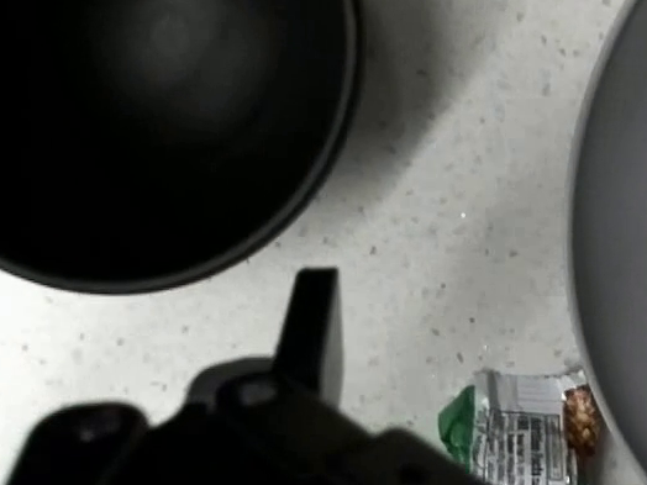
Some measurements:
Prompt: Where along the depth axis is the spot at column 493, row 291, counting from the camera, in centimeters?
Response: In camera coordinates, the spot at column 493, row 291 has a depth of 27.5 cm.

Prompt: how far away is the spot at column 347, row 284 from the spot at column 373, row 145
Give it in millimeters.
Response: distance from the spot at column 373, row 145 to the spot at column 347, row 284 is roughly 44 mm

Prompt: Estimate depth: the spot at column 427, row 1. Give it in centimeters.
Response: The spot at column 427, row 1 appears at a camera distance of 25.8 cm.

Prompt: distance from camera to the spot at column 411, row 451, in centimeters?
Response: The spot at column 411, row 451 appears at a camera distance of 9.5 cm.

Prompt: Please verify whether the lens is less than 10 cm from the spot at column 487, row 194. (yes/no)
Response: No.

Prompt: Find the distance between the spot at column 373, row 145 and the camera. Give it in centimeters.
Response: Seen from the camera, the spot at column 373, row 145 lies at a depth of 26.9 cm.

